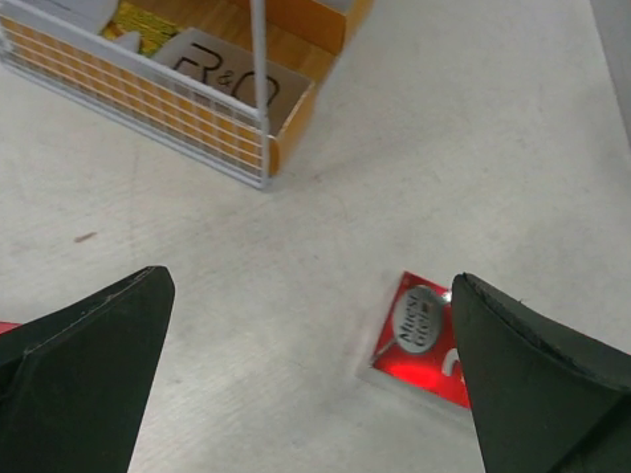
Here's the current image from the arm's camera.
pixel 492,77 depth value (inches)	14.9
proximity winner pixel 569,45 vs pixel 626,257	pixel 626,257
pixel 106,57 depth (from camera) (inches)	11.2
